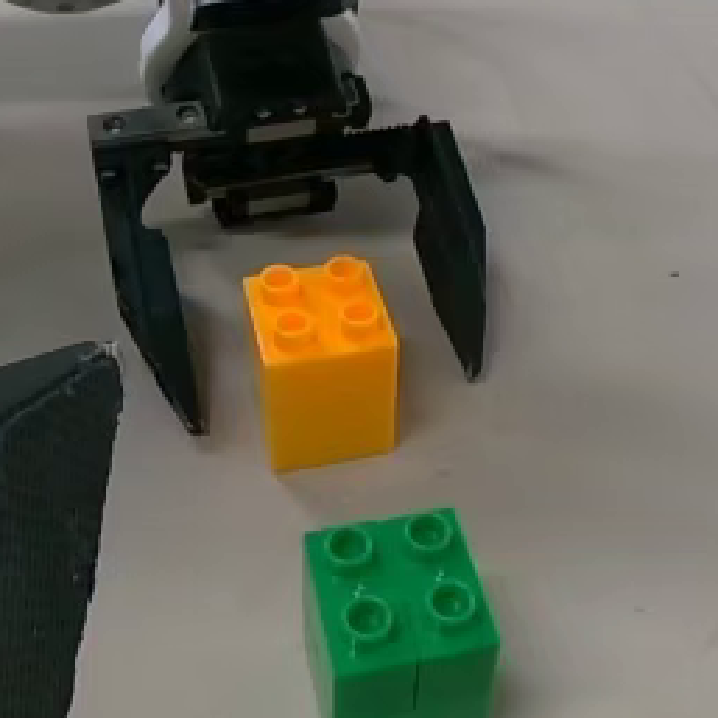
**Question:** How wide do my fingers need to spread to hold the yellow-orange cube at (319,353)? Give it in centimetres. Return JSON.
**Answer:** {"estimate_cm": 3.3}

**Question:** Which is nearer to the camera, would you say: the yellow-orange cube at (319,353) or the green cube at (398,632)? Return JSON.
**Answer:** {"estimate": "green cube"}

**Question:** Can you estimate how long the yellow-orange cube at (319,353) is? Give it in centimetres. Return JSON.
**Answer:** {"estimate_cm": 4.9}

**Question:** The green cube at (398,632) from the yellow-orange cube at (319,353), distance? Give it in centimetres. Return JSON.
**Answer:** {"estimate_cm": 7.3}

